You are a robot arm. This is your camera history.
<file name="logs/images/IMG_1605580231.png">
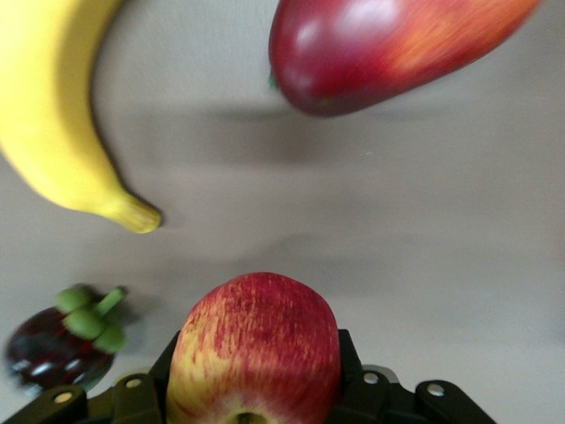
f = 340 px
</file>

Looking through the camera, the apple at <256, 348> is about 11.2 centimetres away.
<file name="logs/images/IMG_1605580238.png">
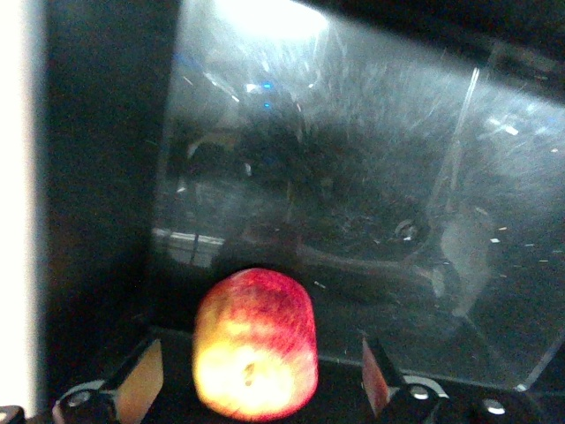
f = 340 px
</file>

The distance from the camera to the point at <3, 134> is 9.1 centimetres.
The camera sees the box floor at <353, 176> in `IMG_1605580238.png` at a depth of 19.2 centimetres.
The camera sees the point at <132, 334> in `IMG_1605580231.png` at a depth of 25.6 centimetres.
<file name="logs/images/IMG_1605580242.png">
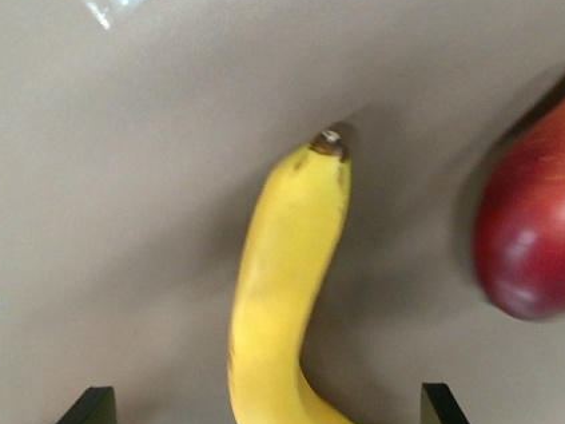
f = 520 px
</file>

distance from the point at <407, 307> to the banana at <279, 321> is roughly 7.4 centimetres
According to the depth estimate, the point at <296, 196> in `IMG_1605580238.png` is 19.6 centimetres from the camera.
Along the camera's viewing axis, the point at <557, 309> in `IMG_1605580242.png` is 19.7 centimetres out.
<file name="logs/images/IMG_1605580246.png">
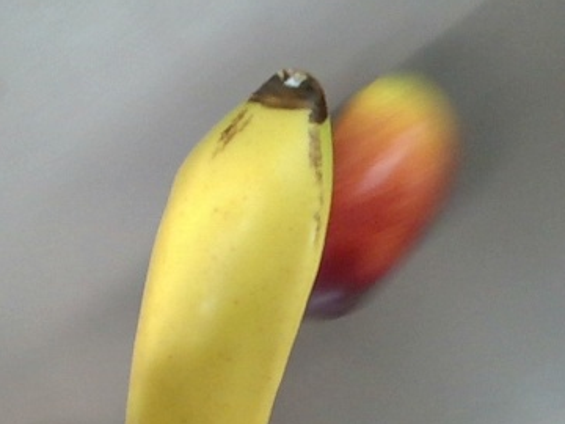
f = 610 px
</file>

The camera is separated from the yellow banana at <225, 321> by 12.6 centimetres.
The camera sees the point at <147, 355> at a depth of 13.2 centimetres.
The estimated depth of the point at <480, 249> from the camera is 35.3 centimetres.
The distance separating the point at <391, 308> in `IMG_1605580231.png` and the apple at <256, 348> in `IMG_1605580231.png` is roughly 15.1 centimetres.
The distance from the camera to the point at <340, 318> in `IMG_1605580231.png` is 24.3 centimetres.
